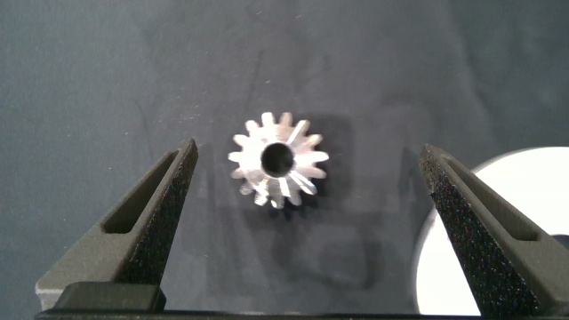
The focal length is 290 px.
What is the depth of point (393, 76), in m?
0.15
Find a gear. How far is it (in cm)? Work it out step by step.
Pixel: (276, 146)
Endpoints: (271, 204), (285, 113)
Apparent span = √((285 − 271)² + (204 − 113)²) = 92 px
Actual span ≈ 4.2 cm
Depth = focal length × actual span / apparent span = 290 × 4.2 / 92 = 13.2 cm
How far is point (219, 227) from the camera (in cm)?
15.4
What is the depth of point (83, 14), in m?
0.15
